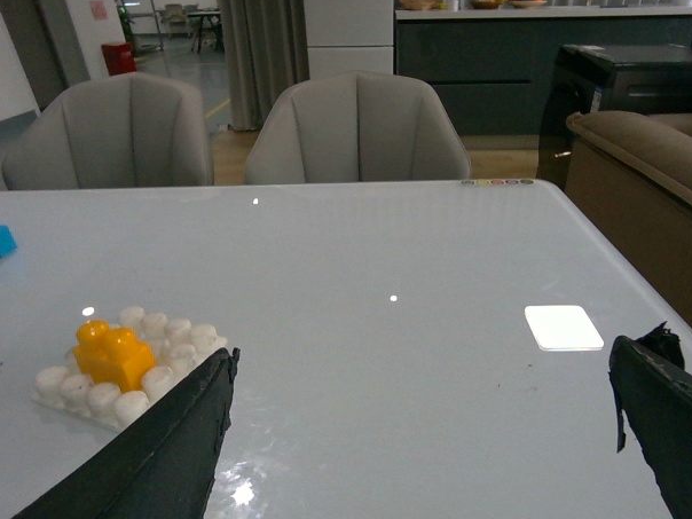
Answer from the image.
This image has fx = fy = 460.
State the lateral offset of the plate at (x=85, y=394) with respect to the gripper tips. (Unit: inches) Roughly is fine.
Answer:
Left: 10 inches
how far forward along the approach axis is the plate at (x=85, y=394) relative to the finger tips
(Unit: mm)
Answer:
204 millimeters
